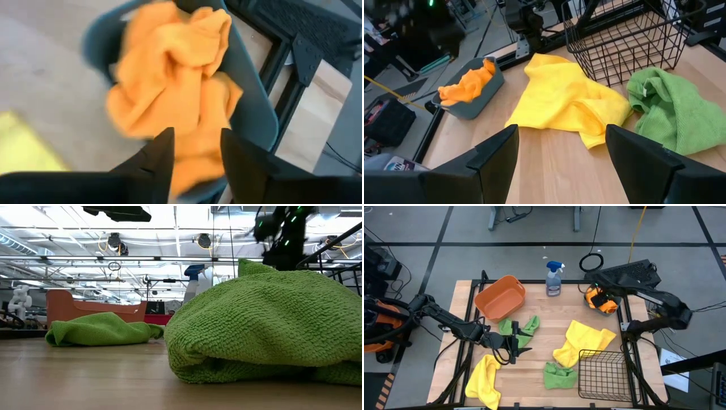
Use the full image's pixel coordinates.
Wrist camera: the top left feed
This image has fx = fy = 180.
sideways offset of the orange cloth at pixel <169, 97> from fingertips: Left 23mm
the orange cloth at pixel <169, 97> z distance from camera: 180mm
